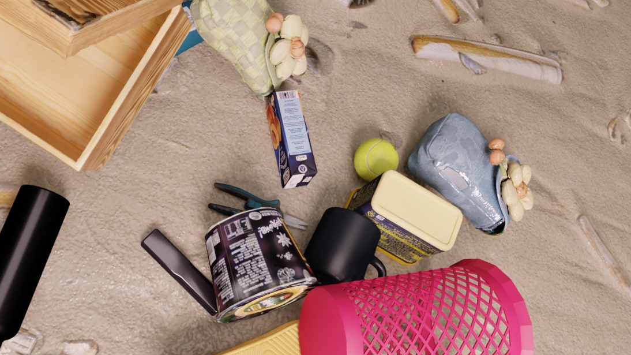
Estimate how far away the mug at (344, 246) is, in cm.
72.7
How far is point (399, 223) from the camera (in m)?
0.71
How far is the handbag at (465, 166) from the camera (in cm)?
80.0
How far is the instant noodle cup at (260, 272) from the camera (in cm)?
67.1
